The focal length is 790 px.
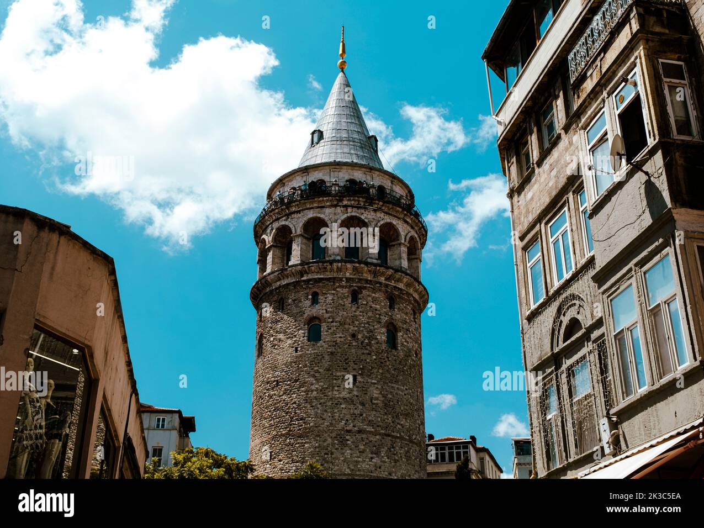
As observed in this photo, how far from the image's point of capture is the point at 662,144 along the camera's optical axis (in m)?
11.0

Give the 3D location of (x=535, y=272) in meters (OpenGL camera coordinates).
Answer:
(3.64, -0.17, -15.75)

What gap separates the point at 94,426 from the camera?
446 inches

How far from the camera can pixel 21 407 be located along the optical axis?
9.27 meters

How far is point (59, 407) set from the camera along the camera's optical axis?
1022cm

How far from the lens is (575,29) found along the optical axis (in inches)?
567

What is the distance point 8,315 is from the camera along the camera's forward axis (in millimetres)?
9237

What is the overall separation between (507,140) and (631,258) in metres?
6.98

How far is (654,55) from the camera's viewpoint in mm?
11819

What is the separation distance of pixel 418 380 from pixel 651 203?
32.1 metres

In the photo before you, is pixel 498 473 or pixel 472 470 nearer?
pixel 472 470

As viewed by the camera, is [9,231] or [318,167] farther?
[318,167]

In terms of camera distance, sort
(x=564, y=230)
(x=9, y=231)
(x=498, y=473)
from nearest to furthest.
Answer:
1. (x=9, y=231)
2. (x=564, y=230)
3. (x=498, y=473)

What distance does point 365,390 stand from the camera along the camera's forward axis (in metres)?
39.3

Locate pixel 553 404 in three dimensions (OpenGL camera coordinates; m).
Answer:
(3.65, -2.54, -14.37)

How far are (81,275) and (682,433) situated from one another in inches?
308

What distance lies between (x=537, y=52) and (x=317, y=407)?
25689 mm

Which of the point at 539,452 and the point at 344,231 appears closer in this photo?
the point at 539,452

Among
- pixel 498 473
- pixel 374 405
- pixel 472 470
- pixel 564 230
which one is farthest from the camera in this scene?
pixel 498 473

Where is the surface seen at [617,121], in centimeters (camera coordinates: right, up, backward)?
(416, 223, -1244)

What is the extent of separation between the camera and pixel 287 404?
3940cm

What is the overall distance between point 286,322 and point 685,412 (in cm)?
3250

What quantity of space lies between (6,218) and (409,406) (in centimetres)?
3303
